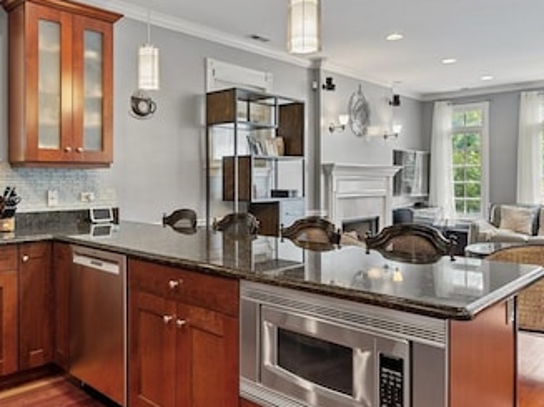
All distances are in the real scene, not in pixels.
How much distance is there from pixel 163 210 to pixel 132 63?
51.4 inches

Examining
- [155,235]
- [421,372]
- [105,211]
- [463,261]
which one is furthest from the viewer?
[105,211]

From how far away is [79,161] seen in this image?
11.3 ft

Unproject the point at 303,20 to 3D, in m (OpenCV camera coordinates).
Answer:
(0.13, -0.80, 2.21)

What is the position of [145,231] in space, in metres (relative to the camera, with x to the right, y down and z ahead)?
(-0.82, 0.18, 3.17)

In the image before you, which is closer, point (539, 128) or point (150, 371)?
point (150, 371)

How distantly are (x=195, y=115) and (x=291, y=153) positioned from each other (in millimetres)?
1282

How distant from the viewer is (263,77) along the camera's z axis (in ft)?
18.1

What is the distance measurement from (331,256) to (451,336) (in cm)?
82

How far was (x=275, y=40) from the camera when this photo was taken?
5.26 metres

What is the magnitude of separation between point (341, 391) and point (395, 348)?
0.87 ft

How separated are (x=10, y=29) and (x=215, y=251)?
227cm

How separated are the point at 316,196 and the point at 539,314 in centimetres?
308

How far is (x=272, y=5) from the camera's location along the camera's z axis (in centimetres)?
423

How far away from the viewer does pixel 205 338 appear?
6.85 feet

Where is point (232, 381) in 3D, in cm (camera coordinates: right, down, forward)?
(-16, 69, 199)

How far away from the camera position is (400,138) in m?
8.51

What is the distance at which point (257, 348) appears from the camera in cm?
191

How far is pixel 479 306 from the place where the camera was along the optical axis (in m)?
1.50

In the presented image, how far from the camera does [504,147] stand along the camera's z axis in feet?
27.7

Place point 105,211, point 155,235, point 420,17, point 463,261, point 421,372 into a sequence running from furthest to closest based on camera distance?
1. point 420,17
2. point 105,211
3. point 155,235
4. point 463,261
5. point 421,372

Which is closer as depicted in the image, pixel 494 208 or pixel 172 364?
pixel 172 364

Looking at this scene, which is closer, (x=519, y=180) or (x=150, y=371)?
(x=150, y=371)
